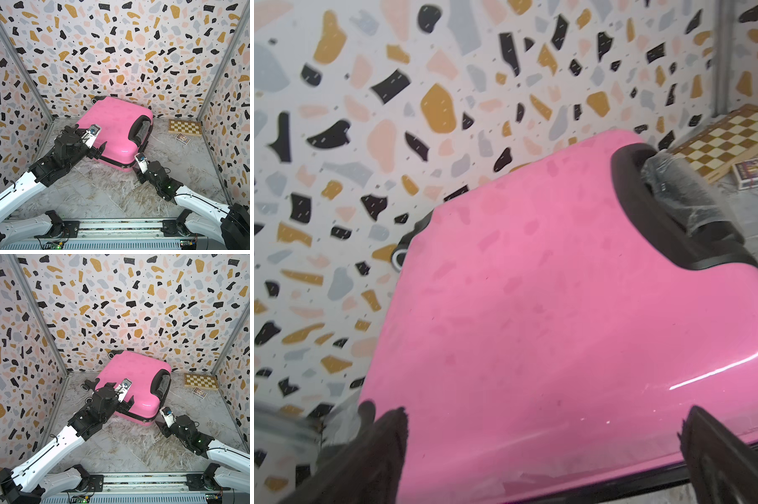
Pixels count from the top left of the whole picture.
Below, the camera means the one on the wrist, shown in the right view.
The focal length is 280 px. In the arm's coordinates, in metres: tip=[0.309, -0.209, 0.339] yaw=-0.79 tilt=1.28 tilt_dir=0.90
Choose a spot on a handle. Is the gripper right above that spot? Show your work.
Handle: at (679, 200)
Going straight down, the gripper lands at: (609, 478)
Gap right in the image ≈ 0.104 m
Gap up in the image ≈ 0.205 m
Image right, in the arm's axes = (cos(yaw), sin(yaw)) = (cos(-0.79), sin(-0.79)) = (0.704, -0.710)
Image up, in the arm's axes = (-sin(yaw), cos(yaw)) = (0.710, 0.704)
Move = gap right × image right + gap up × image up = 0.104 × (0.704, -0.710) + 0.205 × (0.710, 0.704) = (0.219, 0.070) m
Target = tip + move = (0.309, -0.209) + (0.219, 0.070) = (0.528, -0.139) m
Length of the move = √(0.219² + 0.070²) = 0.230 m
Lined up (within 0.02 m)? 0.230 ≥ 0.02, so no
